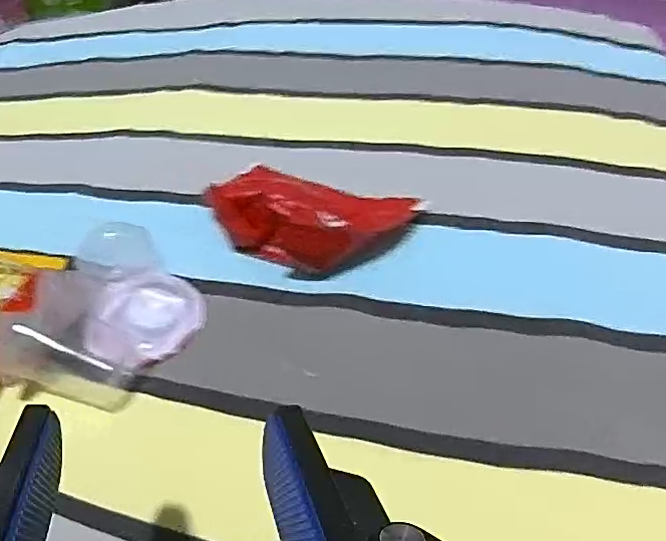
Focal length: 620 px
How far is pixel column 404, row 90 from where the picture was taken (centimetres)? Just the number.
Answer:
33.7
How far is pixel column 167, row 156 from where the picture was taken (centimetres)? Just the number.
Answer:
31.0
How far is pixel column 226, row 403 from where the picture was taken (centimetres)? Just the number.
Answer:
19.9
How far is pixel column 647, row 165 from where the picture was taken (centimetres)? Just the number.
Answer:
27.5
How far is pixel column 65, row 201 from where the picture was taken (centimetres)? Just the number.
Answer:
29.1
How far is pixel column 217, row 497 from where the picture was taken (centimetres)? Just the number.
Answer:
17.4
